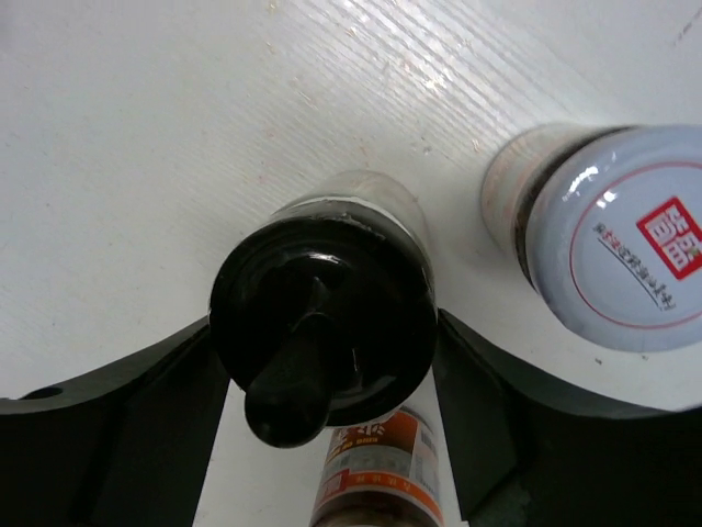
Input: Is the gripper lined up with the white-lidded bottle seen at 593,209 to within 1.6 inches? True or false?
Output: False
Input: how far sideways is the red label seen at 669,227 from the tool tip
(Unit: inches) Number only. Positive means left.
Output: -3.4
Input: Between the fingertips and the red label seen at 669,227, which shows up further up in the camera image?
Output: The red label seen at 669,227
